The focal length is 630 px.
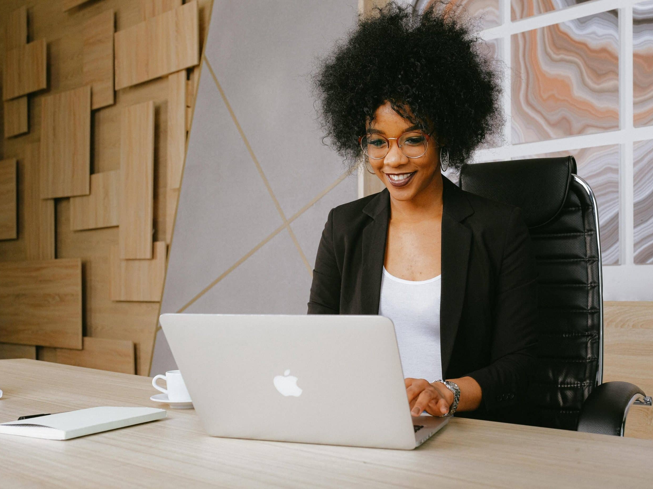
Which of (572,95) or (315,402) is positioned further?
(572,95)

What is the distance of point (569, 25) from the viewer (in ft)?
7.19

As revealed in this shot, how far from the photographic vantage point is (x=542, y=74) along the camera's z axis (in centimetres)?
225

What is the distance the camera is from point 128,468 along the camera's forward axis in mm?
745

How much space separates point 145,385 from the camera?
1.38 metres

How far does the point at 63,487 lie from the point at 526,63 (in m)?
2.13

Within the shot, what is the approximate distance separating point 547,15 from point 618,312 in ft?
3.54

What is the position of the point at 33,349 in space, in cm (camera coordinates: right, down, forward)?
(-196, 70, 419)

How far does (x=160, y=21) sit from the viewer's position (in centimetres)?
335

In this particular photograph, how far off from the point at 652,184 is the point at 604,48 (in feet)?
1.62

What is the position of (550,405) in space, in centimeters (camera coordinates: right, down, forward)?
(53, 38, 148)

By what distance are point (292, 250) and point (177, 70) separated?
1.23 metres

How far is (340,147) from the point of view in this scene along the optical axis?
71.2 inches

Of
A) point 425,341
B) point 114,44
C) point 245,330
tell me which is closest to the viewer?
point 245,330

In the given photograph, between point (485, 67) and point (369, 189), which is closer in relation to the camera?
point (485, 67)

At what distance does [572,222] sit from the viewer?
150 cm

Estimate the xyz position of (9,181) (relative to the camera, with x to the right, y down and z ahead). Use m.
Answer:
(-2.20, -0.44, 4.34)

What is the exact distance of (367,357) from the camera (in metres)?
0.76

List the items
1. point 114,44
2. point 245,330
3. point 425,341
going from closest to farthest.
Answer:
point 245,330 < point 425,341 < point 114,44

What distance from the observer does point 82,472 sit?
728mm

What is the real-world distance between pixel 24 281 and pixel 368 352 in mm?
4034

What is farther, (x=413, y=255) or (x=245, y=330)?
(x=413, y=255)

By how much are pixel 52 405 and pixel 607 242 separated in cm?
175
